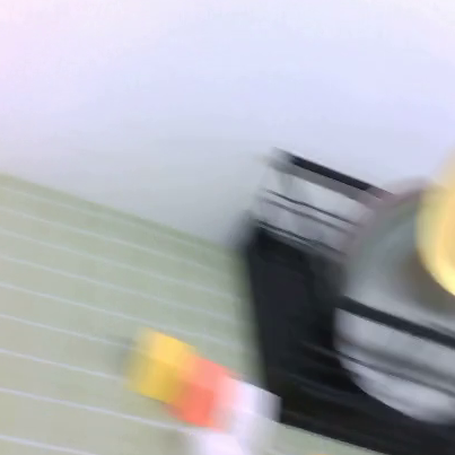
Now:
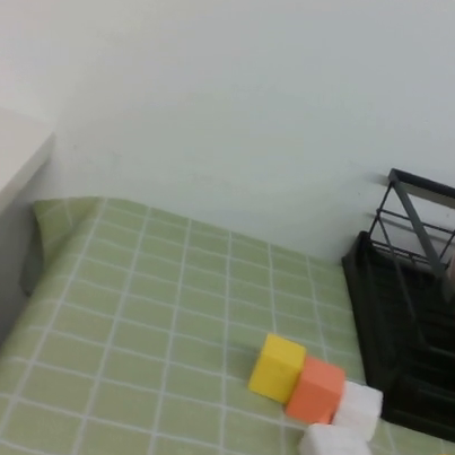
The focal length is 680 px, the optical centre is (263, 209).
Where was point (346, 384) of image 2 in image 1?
[230, 384]
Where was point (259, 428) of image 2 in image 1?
[137, 431]
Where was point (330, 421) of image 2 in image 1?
[215, 422]
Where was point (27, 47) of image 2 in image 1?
out of view
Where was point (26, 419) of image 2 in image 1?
out of view
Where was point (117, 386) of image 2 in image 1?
out of view
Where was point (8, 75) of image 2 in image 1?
out of view
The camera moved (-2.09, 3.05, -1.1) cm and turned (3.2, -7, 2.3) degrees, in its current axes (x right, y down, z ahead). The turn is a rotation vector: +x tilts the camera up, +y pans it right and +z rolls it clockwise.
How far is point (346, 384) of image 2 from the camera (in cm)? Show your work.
Match in image 1: (230, 384)
Lens distortion: small
With the camera's turn undone = (230, 384) rotated by (-3.2, 7, -2.3) degrees = (321, 425)
Parallax in y = 425 - 384 = 41 px
Pixels from centre = 425 - 209 = 216 px
Depth = (focal length · move down - pixels from centre · move ahead) / parallax = (680 · 3.05 - 216 · (-1.1)) / 41 = (2074 - (-237.6)) / 41 = 2311.6 / 41 = 56.4 cm
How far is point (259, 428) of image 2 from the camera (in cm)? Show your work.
Match in image 1: (137, 431)
Lens distortion: small
With the camera's turn undone = (137, 431) rotated by (-3.2, 7, -2.3) degrees = (230, 474)
Parallax in y = 474 - 428 = 46 px
Pixels from centre = 474 - 209 = 265 px
Depth = (focal length · move down - pixels from centre · move ahead) / parallax = (680 · 3.05 - 265 · (-1.1)) / 46 = (2074 - (-291.5)) / 46 = 2365.5 / 46 = 51.4 cm
